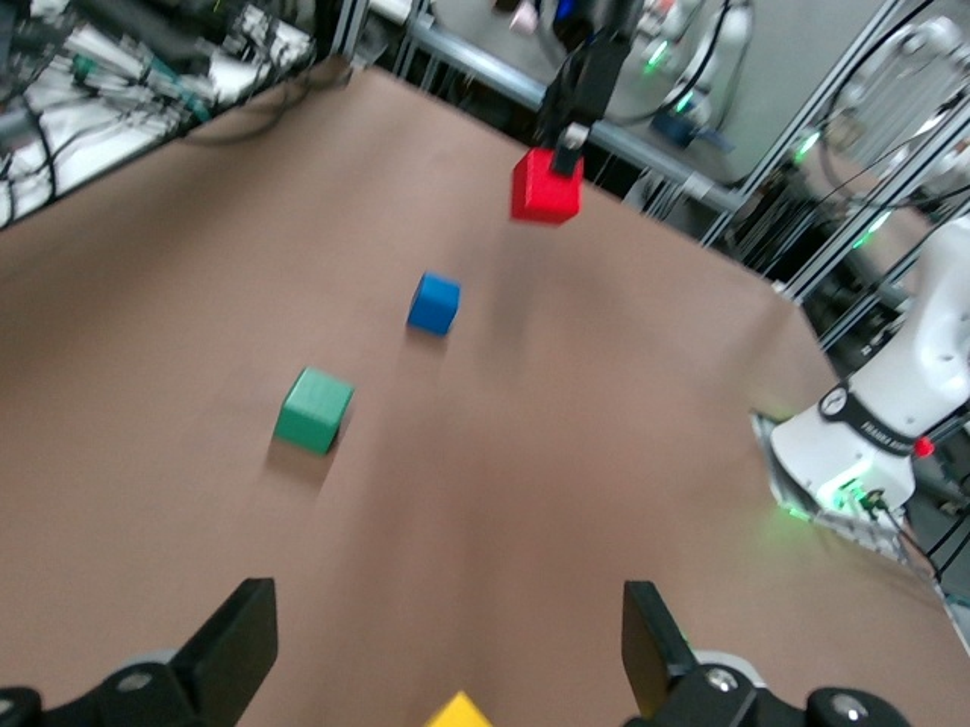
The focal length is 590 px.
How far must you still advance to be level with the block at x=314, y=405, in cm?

36.1 centimeters

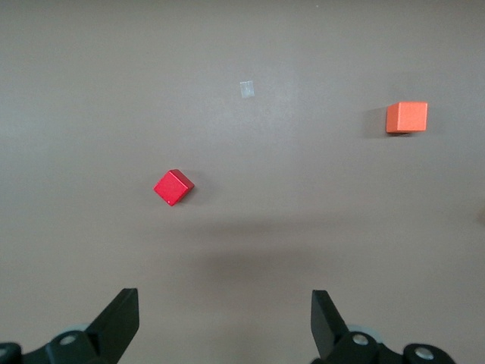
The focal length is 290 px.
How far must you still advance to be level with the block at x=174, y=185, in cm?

36.5 centimeters

